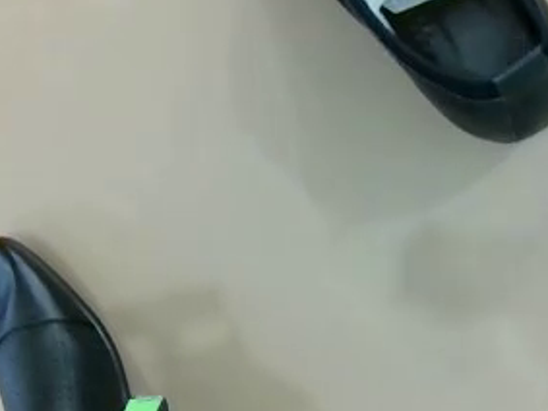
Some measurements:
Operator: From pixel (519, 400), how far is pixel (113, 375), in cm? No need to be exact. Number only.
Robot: 24
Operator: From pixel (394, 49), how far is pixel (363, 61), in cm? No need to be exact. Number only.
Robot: 9
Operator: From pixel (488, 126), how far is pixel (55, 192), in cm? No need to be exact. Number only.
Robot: 29
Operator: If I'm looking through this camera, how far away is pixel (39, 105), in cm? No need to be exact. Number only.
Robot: 46
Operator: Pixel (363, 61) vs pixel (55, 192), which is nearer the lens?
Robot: pixel (363, 61)
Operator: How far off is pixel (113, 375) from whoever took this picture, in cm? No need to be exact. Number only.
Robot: 42
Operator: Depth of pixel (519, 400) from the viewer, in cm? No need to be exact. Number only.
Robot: 36
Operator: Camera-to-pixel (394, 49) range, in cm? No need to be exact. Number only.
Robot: 30
